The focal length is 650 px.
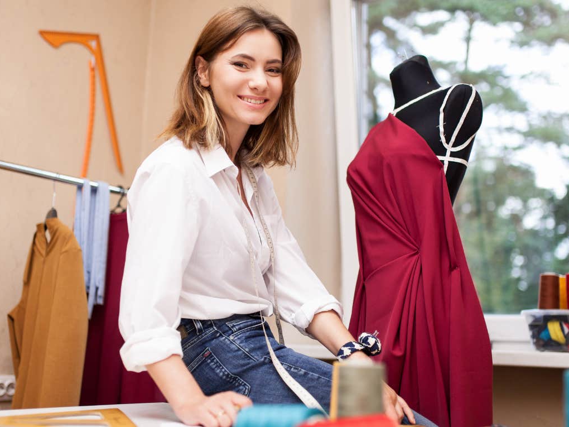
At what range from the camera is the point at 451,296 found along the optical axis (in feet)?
4.40

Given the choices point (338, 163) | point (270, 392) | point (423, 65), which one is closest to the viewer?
point (270, 392)

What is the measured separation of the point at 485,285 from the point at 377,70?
35.7 inches

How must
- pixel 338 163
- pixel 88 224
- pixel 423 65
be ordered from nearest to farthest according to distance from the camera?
pixel 423 65 → pixel 88 224 → pixel 338 163

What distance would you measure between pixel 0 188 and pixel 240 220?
1.29m

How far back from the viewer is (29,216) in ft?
7.47

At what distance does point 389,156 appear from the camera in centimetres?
147

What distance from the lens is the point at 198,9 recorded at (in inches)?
104

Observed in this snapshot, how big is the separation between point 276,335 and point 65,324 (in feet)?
2.28

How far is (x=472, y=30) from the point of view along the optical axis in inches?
90.7

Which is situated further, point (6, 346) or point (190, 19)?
point (190, 19)

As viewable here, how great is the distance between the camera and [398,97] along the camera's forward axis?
1.66 meters

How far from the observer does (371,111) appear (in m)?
2.47

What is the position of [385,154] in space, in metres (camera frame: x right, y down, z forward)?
(0.23, -0.13, 1.48)

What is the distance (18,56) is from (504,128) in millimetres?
1722

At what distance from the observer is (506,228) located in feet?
7.03

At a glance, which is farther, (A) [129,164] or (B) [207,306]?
(A) [129,164]

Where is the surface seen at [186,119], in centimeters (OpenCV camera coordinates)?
(-20, -19, 133)

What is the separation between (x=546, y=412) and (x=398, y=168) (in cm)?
89

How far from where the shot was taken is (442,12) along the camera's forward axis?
236 centimetres

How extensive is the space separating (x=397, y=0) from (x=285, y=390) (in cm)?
181

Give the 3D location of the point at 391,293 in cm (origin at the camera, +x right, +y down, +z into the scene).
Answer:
(23, 17, 141)

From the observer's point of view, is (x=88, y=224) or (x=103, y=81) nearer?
(x=88, y=224)
